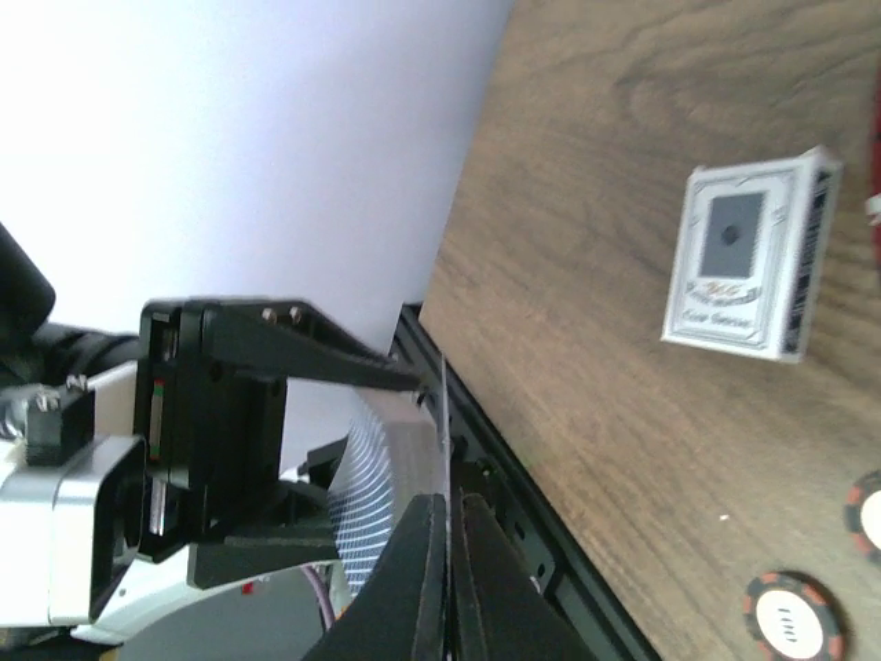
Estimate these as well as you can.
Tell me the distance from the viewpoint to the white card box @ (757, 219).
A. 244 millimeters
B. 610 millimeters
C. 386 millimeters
A

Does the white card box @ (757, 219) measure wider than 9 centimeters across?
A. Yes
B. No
B

